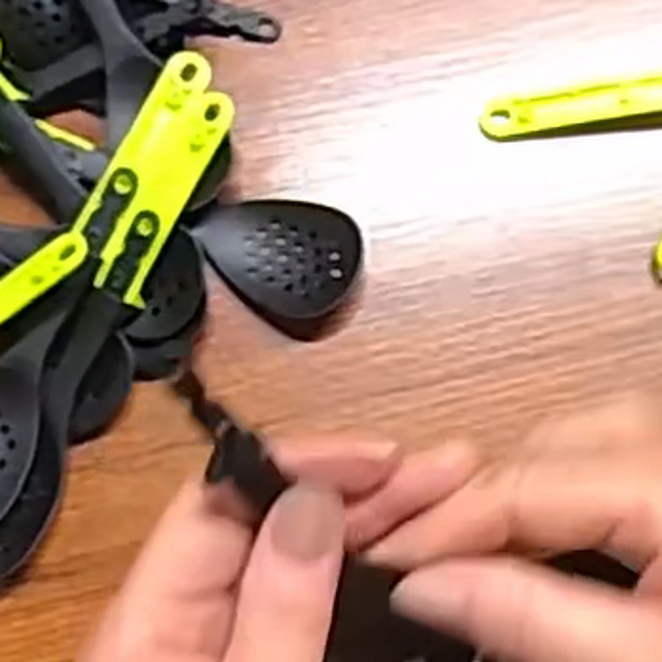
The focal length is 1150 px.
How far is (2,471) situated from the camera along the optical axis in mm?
375

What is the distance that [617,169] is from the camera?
1.325ft

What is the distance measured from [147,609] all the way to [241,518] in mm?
31

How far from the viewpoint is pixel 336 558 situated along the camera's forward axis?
0.279 m

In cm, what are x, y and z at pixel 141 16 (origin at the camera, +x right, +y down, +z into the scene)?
(-6.6, -10.9, 40.1)

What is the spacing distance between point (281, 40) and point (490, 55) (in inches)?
2.96

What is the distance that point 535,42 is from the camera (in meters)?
0.413

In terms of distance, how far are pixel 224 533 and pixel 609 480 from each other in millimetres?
93

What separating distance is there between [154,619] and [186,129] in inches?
7.06

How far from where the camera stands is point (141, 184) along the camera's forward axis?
0.383m

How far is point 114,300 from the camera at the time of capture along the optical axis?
1.251ft

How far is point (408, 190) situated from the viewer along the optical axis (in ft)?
1.323

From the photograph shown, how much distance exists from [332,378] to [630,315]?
0.103 metres

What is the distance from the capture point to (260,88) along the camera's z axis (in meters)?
0.407

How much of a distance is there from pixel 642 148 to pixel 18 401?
0.231m

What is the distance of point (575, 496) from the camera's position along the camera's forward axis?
10.67 inches

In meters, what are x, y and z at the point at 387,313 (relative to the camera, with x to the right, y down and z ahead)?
(0.020, -0.006, 0.395)

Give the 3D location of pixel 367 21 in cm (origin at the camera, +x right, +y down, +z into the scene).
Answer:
(1.3, -11.2, 41.8)
